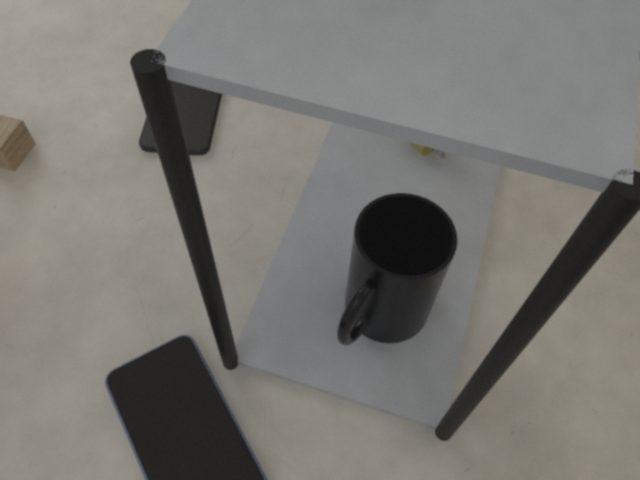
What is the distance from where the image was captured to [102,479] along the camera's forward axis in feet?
1.46

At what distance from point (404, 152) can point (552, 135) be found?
1.335 ft

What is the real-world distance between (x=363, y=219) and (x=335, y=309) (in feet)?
0.36

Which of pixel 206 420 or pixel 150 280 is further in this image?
pixel 150 280

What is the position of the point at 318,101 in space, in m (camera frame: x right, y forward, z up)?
(-0.001, 0.219, 0.051)

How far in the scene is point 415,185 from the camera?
0.59m

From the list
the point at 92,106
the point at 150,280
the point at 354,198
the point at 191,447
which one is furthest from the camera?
the point at 92,106

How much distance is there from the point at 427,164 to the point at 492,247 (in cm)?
10.9

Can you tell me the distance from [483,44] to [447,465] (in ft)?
1.10

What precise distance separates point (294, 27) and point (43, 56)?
0.56 meters

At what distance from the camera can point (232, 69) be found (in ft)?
0.74

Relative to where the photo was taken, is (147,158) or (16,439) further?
(147,158)

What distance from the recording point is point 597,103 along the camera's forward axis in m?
0.22

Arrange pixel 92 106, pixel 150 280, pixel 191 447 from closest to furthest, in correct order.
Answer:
pixel 191 447 < pixel 150 280 < pixel 92 106

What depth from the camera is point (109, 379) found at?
1.568 feet

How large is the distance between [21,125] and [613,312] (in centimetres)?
59.0

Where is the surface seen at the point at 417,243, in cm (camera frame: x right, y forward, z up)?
(8.0, 48.9, -0.3)

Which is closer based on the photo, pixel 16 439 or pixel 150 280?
pixel 16 439

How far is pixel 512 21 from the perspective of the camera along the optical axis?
0.25 metres

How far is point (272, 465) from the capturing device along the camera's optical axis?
454mm

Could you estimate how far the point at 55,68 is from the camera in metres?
0.68

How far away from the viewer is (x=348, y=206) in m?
0.58

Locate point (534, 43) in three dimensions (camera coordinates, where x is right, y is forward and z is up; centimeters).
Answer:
(8.7, 24.0, 7.9)
